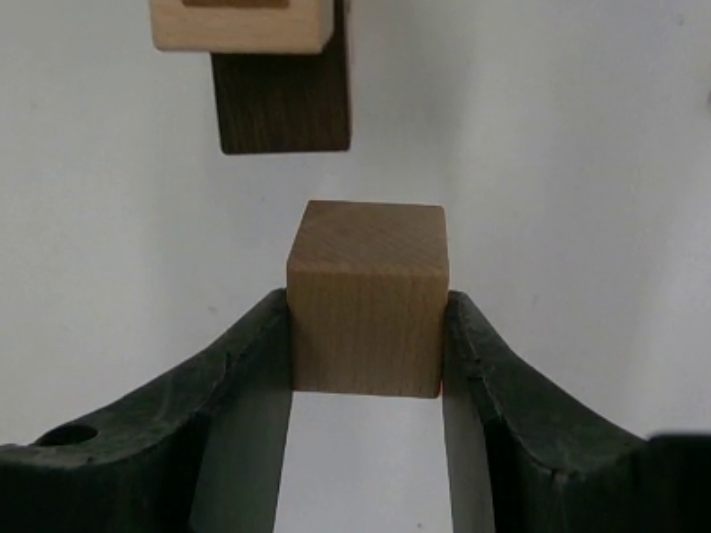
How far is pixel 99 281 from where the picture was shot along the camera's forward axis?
32.8cm

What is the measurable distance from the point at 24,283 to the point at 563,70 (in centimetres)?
25.6

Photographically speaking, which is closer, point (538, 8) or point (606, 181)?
point (538, 8)

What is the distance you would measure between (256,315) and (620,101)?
21.2 cm

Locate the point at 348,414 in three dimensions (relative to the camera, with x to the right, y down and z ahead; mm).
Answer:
(-3, 72, 353)

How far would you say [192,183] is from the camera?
0.30 m

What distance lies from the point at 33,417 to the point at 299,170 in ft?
0.62

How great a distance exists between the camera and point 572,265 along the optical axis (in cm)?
31.2

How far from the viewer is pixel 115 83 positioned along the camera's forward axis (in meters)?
0.29

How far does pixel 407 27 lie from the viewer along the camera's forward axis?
0.27 metres

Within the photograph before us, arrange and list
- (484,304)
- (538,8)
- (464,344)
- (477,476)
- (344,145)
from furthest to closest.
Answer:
(484,304), (538,8), (344,145), (464,344), (477,476)

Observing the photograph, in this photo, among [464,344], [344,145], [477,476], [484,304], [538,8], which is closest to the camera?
[477,476]

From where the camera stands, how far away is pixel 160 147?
29.9 centimetres

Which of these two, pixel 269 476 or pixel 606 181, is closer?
pixel 269 476

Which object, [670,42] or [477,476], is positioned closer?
[477,476]

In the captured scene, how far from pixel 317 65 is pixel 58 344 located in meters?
0.25

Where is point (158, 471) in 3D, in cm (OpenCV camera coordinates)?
(-1.8, 1.9, 6.7)

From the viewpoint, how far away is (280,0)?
0.12 meters

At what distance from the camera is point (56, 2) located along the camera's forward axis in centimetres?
27.5

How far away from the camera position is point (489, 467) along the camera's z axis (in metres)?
0.07

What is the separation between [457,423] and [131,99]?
229mm

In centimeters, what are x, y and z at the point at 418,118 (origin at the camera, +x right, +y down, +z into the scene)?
(2.6, -6.1, 28.8)

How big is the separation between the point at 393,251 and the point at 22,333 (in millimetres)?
268
